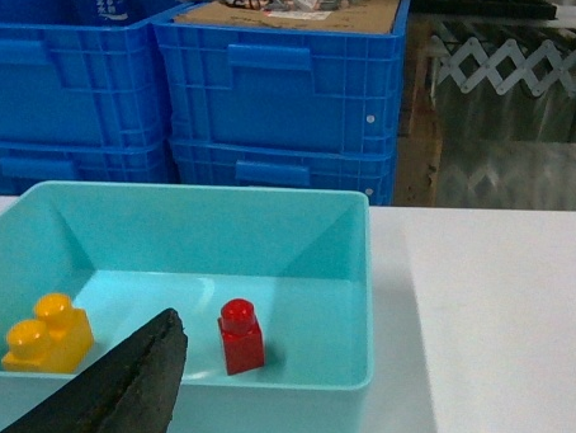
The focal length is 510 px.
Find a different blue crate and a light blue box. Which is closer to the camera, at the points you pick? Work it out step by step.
Different blue crate: pixel (272, 88), depth ≈ 65.5 cm
Light blue box: pixel (136, 250), depth ≈ 50.9 cm
Depths: 50.9 < 65.5
Closer to the camera: light blue box
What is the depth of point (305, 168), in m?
0.689
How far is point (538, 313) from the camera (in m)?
0.493
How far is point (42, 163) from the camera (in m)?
0.685
